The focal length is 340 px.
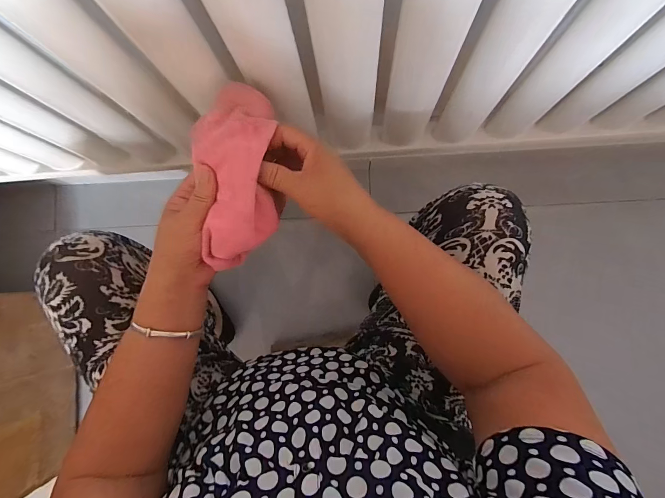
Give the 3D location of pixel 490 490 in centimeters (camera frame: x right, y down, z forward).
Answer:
(11.6, 17.6, 24.6)

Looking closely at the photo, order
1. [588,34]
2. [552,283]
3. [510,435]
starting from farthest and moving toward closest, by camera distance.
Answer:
[552,283] > [588,34] > [510,435]

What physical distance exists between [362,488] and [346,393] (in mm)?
100

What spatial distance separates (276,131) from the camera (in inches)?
12.37

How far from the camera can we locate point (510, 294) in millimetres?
351

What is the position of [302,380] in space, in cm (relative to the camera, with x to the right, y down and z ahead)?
(-3.4, 14.5, 37.1)

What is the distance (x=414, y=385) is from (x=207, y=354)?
269mm

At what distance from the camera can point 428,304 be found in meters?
0.308

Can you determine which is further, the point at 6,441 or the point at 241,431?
the point at 6,441

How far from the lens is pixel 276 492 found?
0.253m

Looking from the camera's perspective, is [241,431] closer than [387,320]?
Yes

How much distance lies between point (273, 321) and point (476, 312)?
26.12 inches

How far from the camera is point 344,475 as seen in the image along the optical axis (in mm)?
262

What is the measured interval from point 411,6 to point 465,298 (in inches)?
9.51

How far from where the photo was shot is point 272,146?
1.053 feet

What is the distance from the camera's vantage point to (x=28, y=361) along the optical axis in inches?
26.85

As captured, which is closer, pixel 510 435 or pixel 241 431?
pixel 510 435

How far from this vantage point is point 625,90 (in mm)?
386

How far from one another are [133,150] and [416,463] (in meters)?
0.512

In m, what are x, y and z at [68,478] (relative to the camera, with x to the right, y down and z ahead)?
(-0.225, 0.196, 0.286)

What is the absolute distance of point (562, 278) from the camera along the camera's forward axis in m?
0.783

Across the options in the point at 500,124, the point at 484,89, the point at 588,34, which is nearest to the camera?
the point at 588,34

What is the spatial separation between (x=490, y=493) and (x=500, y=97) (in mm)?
391
